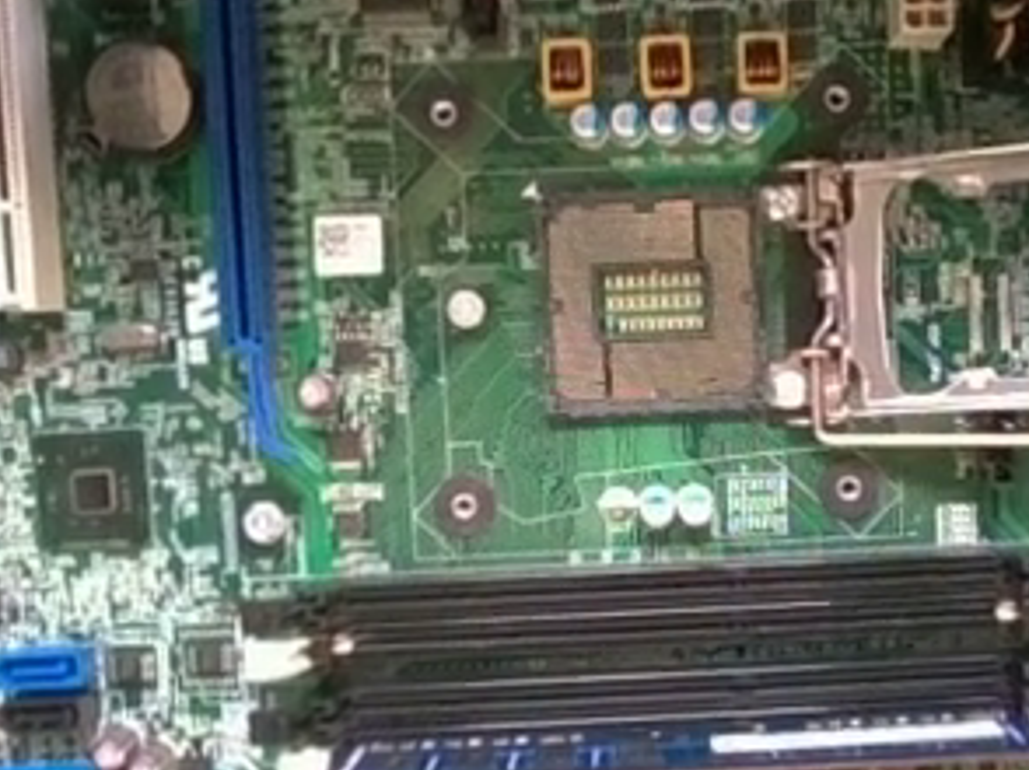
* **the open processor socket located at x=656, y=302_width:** 40 mm
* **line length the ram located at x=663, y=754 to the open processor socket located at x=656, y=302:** 86 mm
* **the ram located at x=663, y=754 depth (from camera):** 254 mm
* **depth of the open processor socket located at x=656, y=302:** 267 mm
